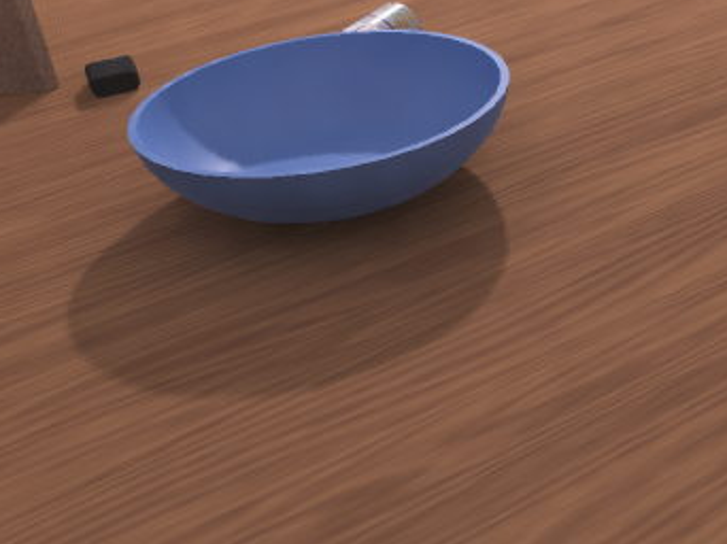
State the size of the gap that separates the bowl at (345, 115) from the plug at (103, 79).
~99 mm.

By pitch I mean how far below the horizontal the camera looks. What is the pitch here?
~30 degrees.

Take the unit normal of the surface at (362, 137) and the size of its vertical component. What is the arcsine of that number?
~88 degrees.

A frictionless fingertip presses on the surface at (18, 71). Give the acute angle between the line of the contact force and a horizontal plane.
~0 degrees.

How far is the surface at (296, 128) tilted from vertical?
~63 degrees.

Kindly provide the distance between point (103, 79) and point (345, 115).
~143 mm.

